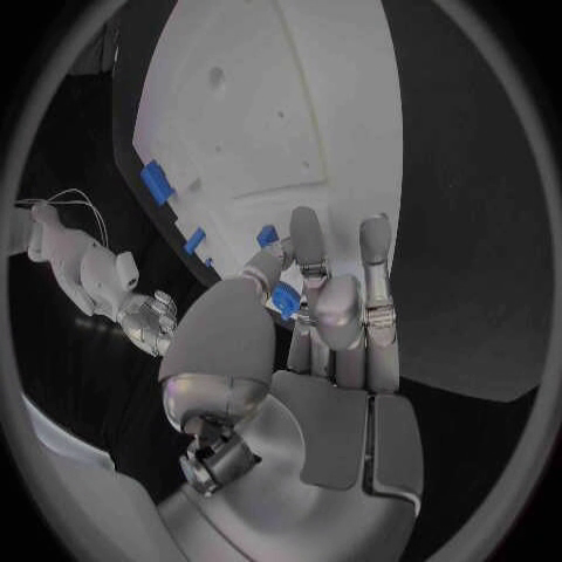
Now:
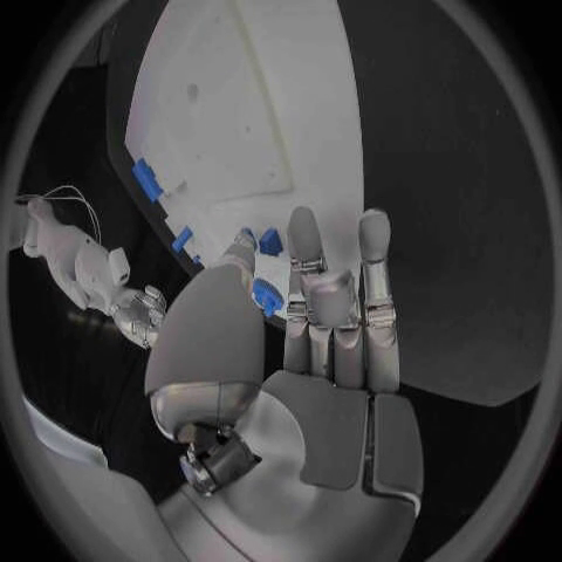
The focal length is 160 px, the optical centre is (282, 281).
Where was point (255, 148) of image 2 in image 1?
[287, 135]
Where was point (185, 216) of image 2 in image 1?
[198, 216]
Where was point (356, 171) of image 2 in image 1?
[396, 162]
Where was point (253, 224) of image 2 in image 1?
[278, 220]
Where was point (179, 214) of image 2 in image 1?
[191, 215]
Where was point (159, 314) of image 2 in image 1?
[170, 320]
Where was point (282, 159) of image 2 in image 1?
[318, 148]
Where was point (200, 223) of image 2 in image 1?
[215, 223]
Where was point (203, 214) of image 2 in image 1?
[218, 213]
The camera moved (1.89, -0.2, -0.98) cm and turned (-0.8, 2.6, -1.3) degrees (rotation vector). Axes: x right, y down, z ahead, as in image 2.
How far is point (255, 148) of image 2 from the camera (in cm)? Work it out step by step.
In image 1: (287, 135)
Lens distortion: too large to triangulate
Depth by eye ≈ 9.2 cm
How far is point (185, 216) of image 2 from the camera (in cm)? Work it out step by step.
In image 1: (198, 216)
Lens distortion: too large to triangulate
Depth by eye ≈ 22.7 cm
